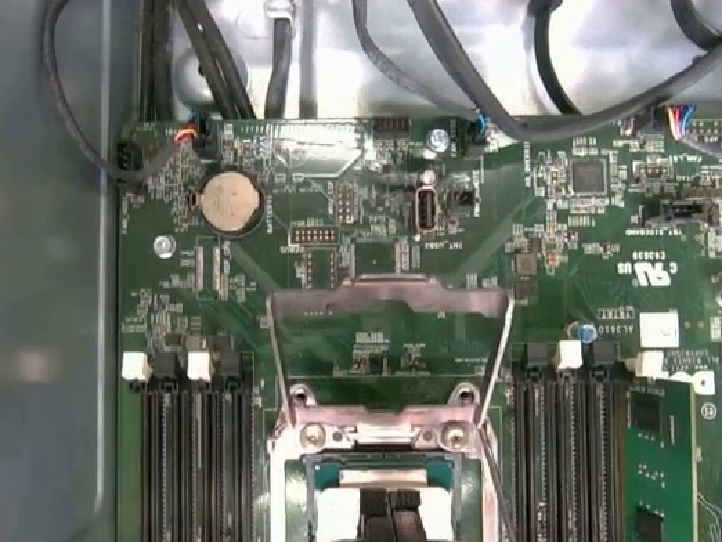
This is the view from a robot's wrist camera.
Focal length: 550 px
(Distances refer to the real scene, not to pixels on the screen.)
[request] The point at x=527, y=194 from the point at x=358, y=368, distance? Answer in a sentence.
[reply] Going straight from the point at x=527, y=194 to the point at x=358, y=368 covers 0.083 metres.
[request] I want to know how far the point at x=192, y=24 is from the camera. Answer in a sentence.
[reply] The camera sees the point at x=192, y=24 at a depth of 0.205 metres.
[request] Give me the depth of the point at x=527, y=194. Answer in a sentence.
[reply] The point at x=527, y=194 has a depth from the camera of 0.190 metres.
[request] How far are the point at x=556, y=379 and the point at x=321, y=202 from each other? Answer in a sentence.
[reply] The point at x=321, y=202 lies at a distance from the point at x=556, y=379 of about 0.098 metres.
[request] How far away from the viewer does the point at x=466, y=527 sit? Answer in a sentence.
[reply] Looking through the camera, the point at x=466, y=527 is about 0.177 metres away.
[request] How far off is the point at x=711, y=237 from whoever took this picture? Answer in a sentence.
[reply] In this image, the depth of the point at x=711, y=237 is roughly 0.188 metres.
[request] Give the depth of the point at x=321, y=202 relative to the camera. Answer in a sentence.
[reply] Along the camera's viewing axis, the point at x=321, y=202 is 0.190 metres out.
[request] What's the z-distance of the point at x=358, y=368 from the camera? Answer in a sentence.
[reply] The point at x=358, y=368 appears at a camera distance of 0.184 metres.
